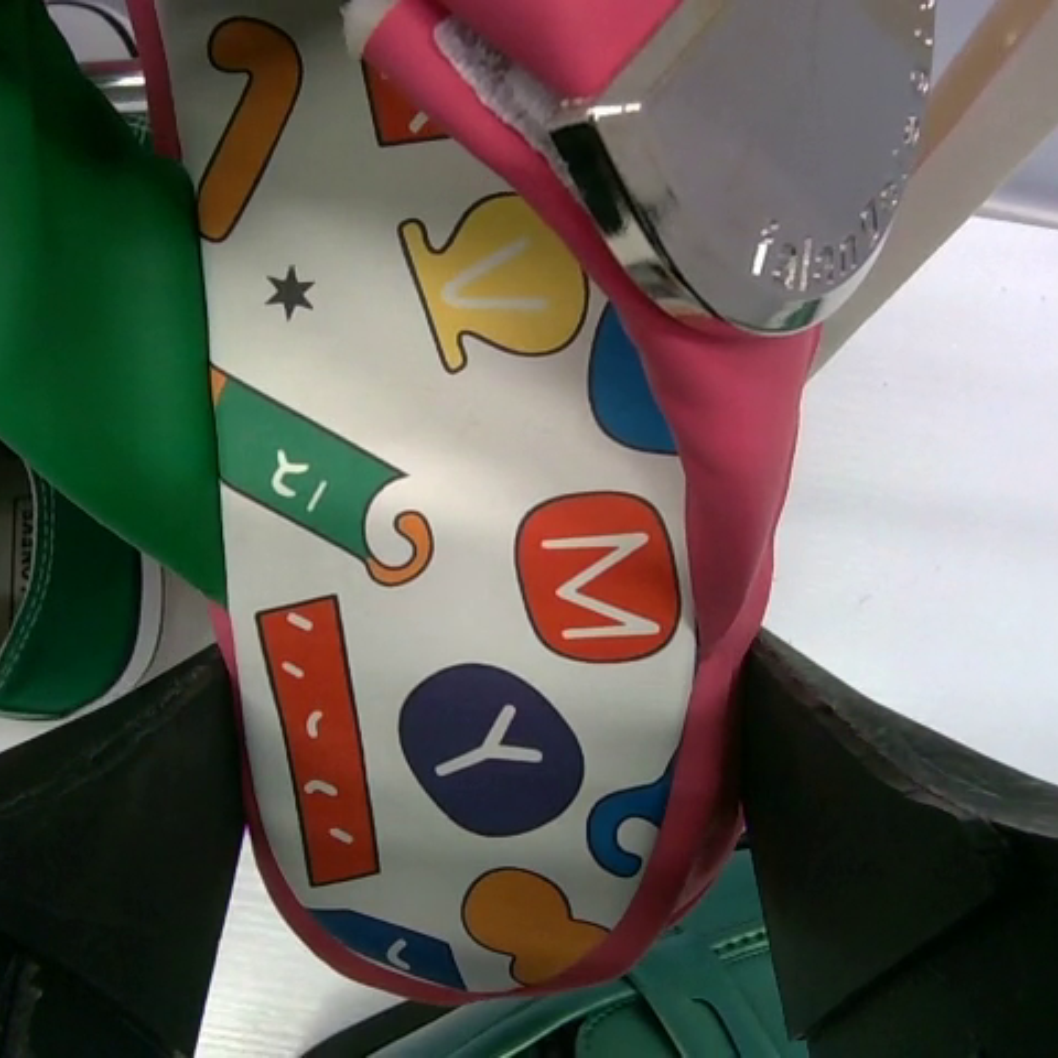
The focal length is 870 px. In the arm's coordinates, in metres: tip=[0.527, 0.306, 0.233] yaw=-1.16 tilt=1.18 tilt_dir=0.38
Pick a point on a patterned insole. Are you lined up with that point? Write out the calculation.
Patterned insole: pixel (483, 554)
Going straight down, the gripper lands at: (498, 647)
Gap right in the picture ≈ -0.004 m
Gap up in the picture ≈ 0.004 m
Picture right, in the arm's axes = (cos(yaw), sin(yaw)) = (cos(-1.16), sin(-1.16)) = (0.399, -0.917)
Picture up, in the arm's axes = (-sin(yaw), cos(yaw)) = (0.917, 0.399)
Move = gap right × picture right + gap up × picture up = -0.004 × (0.399, -0.917) + 0.004 × (0.917, 0.399) = (0.002, 0.005) m
Goal = tip + move = (0.527, 0.306) + (0.002, 0.005) = (0.529, 0.311) m
Length of the move = √(0.002² + 0.005²) = 0.005 m
Lined up (within 0.02 m)? 0.005 < 0.02, so yes
